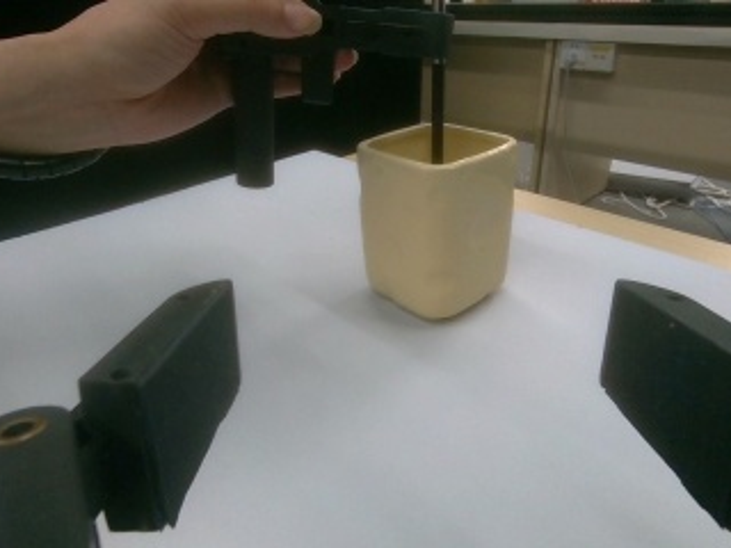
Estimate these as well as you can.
The 3D distance between the surface at (540, 156) and the surface at (496, 297) comes to 1503 millimeters.
The straight-line distance between the surface at (716, 117) and the surface at (302, 423) is 1554 millimeters.
The range from the camera to the surface at (540, 156) is 1708 millimeters.
The surface at (270, 382) is at a depth of 295 millimeters.
The straight-line distance between the surface at (595, 432) and the surface at (549, 110) is 1580 millimeters.
